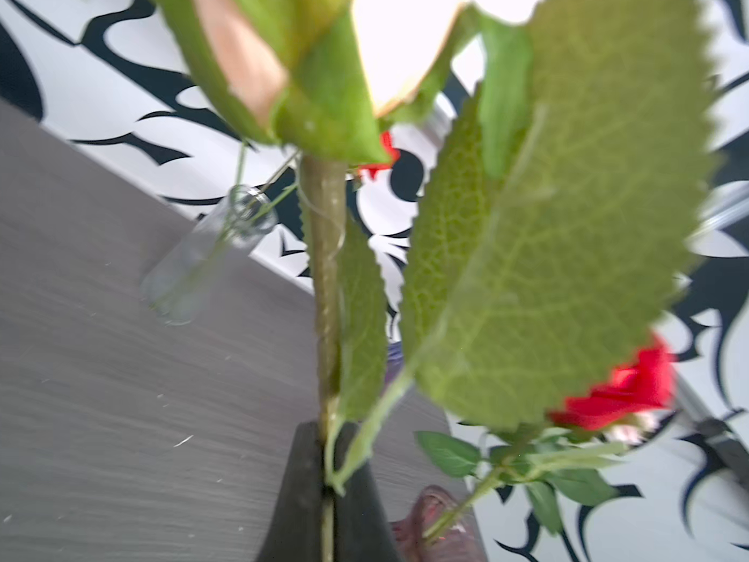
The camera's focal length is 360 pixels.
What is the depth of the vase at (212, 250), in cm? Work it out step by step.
True span: about 21.7 cm
Endpoints: (155, 312), (264, 195)
Span in pixels = sqrt((264 - 155)^2 + (312 - 195)^2) = 160 px
Depth = focal length * true span / span in pixels = 360 * 21.7 / 160 = 48.8 cm
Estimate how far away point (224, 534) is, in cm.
40.1
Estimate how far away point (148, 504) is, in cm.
36.6
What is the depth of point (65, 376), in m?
0.38
